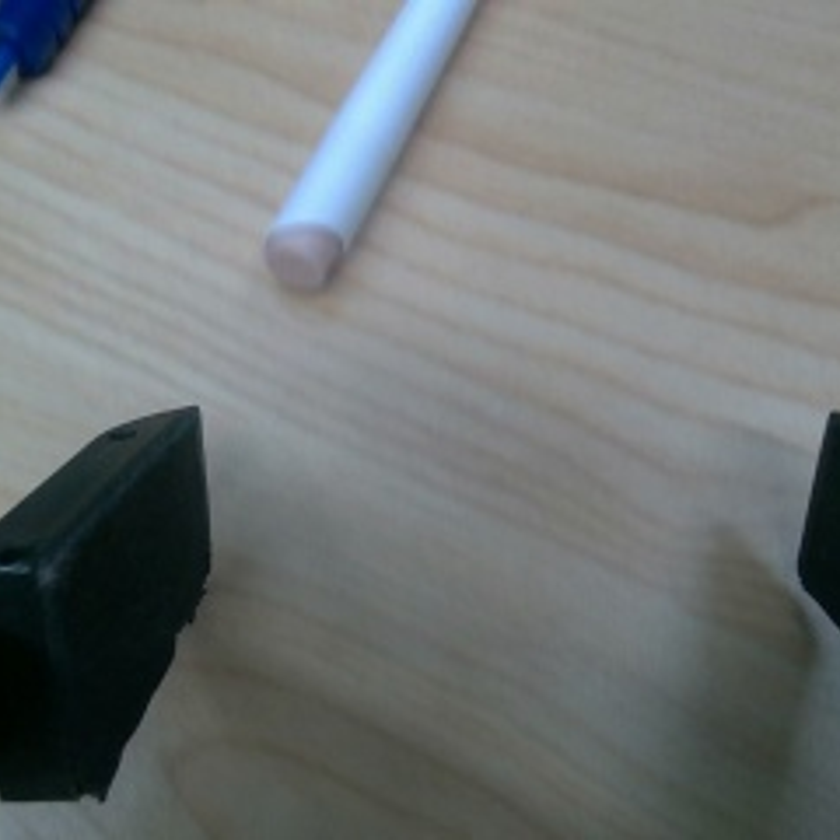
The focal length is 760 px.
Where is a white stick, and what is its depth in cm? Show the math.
Pixel: (376, 134)
Endpoints: (334, 119), (402, 155)
Apparent span = √((402 - 334)² + (155 - 119)²) = 77 px
Actual span ≈ 1.3 cm
Distance = focal length · actual span / apparent span = 760 · 1.3 / 77 = 12.8 cm
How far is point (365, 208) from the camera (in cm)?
12.7
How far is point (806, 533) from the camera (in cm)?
10.0
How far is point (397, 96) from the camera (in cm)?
13.5
